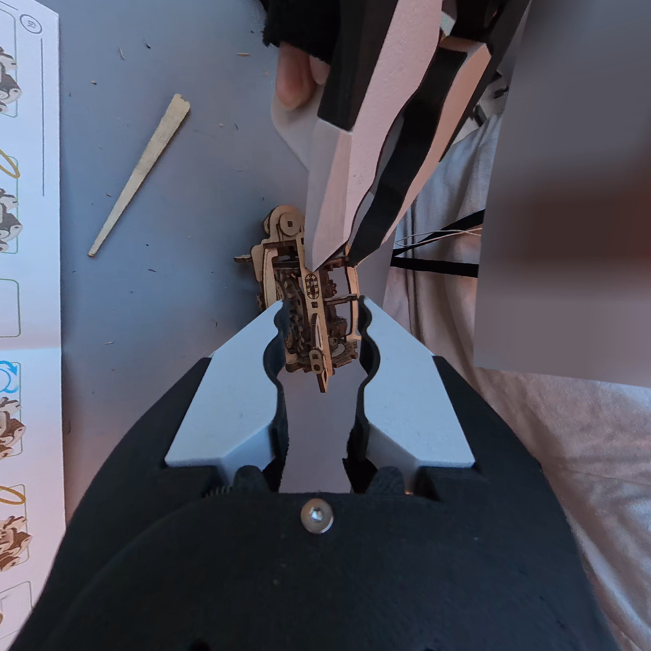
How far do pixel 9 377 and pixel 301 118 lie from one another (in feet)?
0.549

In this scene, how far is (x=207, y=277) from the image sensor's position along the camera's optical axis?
0.178m

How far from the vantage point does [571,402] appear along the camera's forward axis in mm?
218

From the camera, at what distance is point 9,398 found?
119 mm

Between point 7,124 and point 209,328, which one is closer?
point 7,124

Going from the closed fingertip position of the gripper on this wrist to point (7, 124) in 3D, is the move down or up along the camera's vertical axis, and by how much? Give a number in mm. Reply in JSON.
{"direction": "up", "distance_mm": 71}

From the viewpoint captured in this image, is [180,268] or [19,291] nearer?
[19,291]

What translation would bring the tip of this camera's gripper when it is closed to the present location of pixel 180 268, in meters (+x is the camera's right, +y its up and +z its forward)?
(-0.088, 0.021, 0.014)

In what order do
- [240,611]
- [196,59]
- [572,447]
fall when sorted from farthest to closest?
[572,447] → [196,59] → [240,611]

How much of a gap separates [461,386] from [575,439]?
0.727 ft

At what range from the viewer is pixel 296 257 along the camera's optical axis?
0.158 metres

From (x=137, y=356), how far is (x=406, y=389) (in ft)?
0.498

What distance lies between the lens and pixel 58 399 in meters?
0.129

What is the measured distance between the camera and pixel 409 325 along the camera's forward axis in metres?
0.350

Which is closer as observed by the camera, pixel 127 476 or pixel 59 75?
pixel 127 476

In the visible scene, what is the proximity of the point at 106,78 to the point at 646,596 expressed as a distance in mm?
441

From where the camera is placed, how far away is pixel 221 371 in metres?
0.088

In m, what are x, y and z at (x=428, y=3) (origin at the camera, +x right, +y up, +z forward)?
(0.028, 0.088, 0.074)

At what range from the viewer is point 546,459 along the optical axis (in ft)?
0.797

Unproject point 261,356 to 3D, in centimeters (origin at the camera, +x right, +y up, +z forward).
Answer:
(-2.2, -1.1, 9.4)

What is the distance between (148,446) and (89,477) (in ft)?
0.418

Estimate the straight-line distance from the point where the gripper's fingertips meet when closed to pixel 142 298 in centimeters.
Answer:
10.3

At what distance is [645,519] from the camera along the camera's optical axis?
183mm

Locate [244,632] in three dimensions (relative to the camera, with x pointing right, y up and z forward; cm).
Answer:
(-1.1, -4.3, 3.8)

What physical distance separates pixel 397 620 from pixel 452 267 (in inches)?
11.26

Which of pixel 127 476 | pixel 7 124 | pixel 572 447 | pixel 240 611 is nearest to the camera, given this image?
pixel 240 611

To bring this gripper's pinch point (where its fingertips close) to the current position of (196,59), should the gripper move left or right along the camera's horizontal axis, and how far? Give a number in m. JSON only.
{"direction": "left", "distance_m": 0.076}
